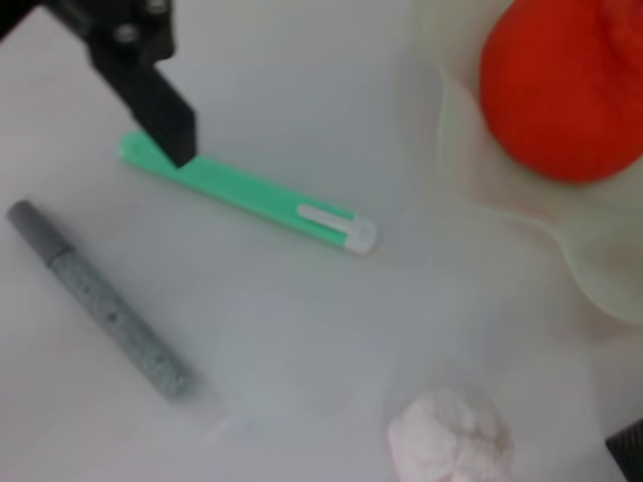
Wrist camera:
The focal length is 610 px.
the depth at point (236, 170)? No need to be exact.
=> 279mm
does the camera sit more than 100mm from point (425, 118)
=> yes
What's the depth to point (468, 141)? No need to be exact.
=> 294mm
